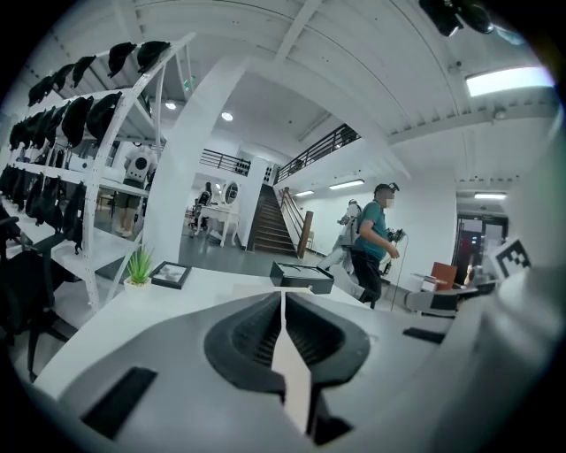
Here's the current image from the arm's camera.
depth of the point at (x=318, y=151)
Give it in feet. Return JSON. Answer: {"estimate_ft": 13.4}
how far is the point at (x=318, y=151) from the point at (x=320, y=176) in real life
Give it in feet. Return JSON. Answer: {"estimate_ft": 3.0}
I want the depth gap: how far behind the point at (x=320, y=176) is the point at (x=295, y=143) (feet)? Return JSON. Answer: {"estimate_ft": 9.2}
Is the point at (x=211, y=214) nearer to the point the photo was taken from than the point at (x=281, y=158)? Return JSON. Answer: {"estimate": true}
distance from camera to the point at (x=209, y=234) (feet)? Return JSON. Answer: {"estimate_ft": 10.9}
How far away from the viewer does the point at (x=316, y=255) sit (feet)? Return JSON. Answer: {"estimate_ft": 14.8}
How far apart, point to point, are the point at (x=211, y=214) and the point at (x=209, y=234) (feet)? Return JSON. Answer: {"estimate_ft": 2.3}
